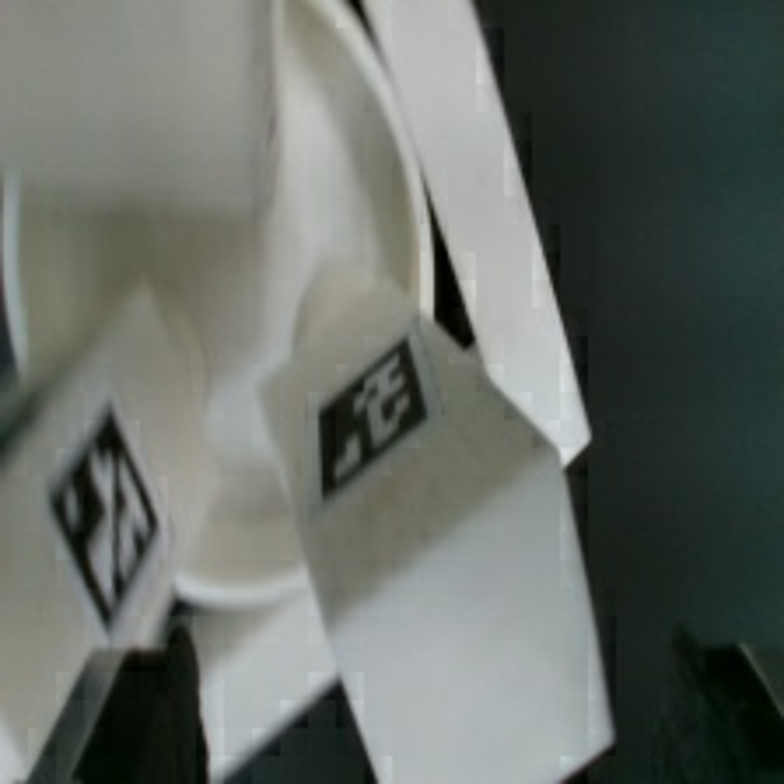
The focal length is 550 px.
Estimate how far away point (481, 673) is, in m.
0.079
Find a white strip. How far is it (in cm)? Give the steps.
Pixel: (435, 50)
Opposite edges: (446, 237), (529, 210)
Size in the image = sqrt((529 - 446)^2 + (237 - 210)^2) = 87 px
True size: about 2.1 cm
Distance = focal length * true size / size in the image = 550 * 2.1 / 87 = 13.3 cm
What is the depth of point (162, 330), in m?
0.140
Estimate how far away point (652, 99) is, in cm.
16.3
